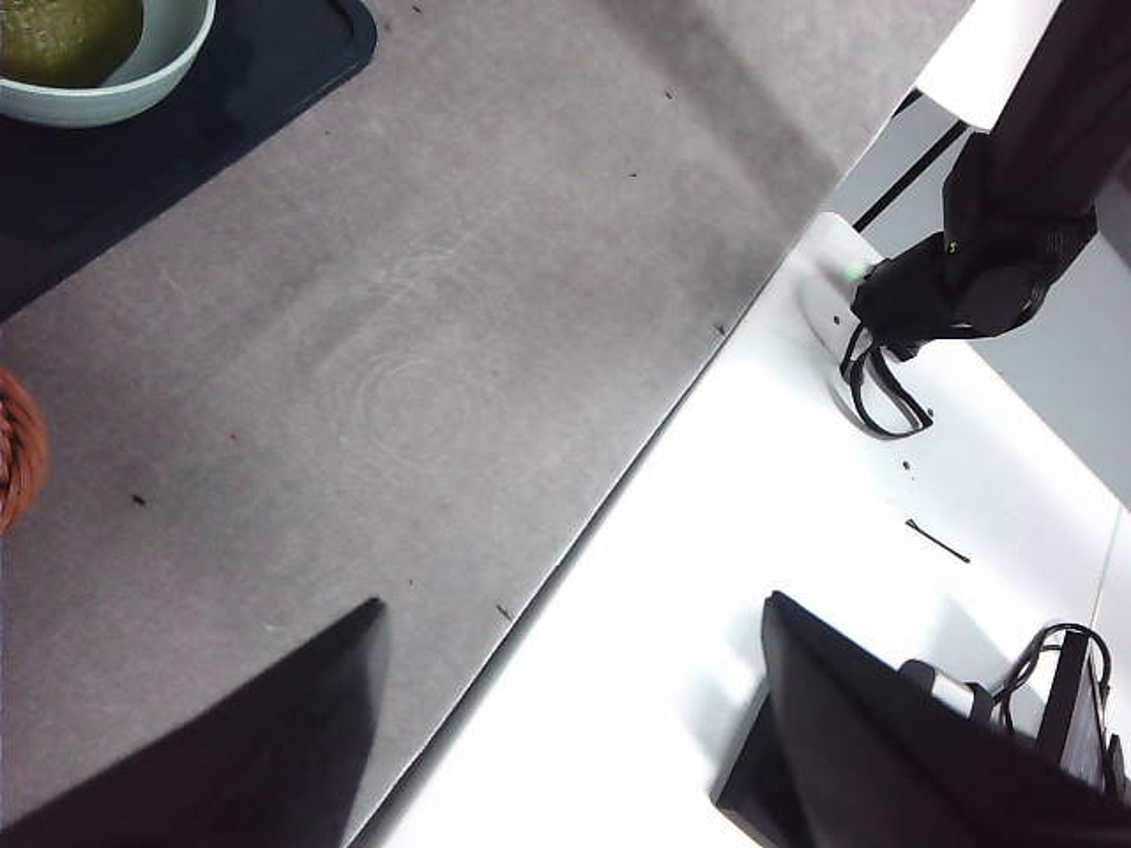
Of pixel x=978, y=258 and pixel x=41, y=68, pixel x=41, y=68 is lower.
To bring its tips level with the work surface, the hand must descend 24 cm.
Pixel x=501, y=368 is 0 cm above the work surface.
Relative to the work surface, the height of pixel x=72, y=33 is 4 cm.
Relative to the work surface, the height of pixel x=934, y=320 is 6 cm.
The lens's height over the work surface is 36 cm.
